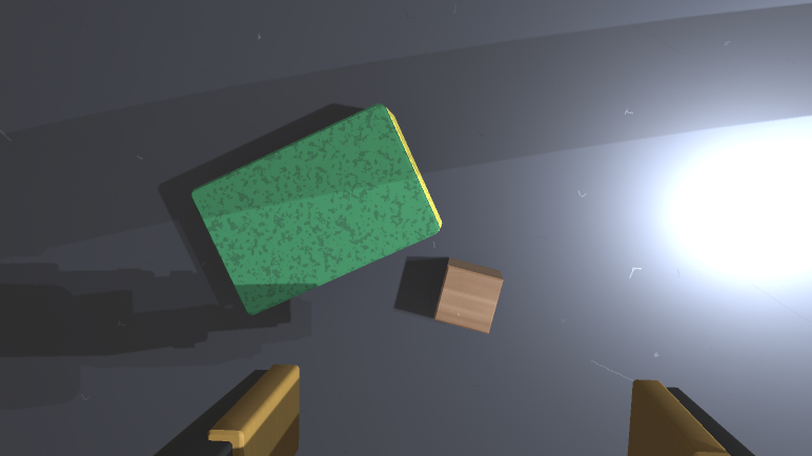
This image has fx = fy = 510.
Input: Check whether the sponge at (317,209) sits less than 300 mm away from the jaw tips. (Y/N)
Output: Y
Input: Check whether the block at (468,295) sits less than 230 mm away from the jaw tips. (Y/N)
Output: Y
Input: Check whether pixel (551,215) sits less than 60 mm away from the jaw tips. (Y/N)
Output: N
